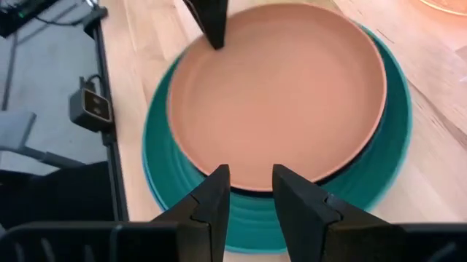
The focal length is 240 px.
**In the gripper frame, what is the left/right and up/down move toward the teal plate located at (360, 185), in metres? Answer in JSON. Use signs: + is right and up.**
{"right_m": 0.096, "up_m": -0.054}

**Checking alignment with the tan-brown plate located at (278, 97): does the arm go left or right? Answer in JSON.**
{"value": "right"}

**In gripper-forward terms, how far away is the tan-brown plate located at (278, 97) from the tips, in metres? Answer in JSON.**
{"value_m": 0.131}

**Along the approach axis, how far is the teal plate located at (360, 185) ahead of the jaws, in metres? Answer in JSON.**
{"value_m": 0.071}

